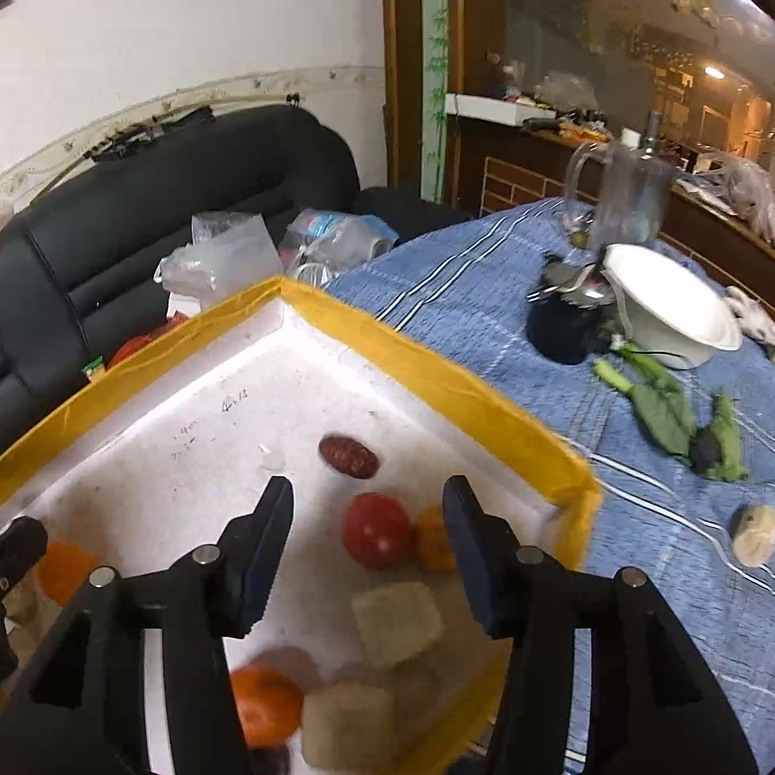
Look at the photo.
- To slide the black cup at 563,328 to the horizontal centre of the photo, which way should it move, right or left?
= left
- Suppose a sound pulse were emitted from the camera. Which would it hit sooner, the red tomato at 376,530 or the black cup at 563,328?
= the red tomato
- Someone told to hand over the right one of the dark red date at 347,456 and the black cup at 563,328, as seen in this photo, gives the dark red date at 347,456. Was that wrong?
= yes
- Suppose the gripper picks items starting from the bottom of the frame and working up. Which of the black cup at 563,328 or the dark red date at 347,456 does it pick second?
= the black cup
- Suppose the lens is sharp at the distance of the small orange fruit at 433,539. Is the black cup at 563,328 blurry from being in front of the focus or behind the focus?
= behind the focus
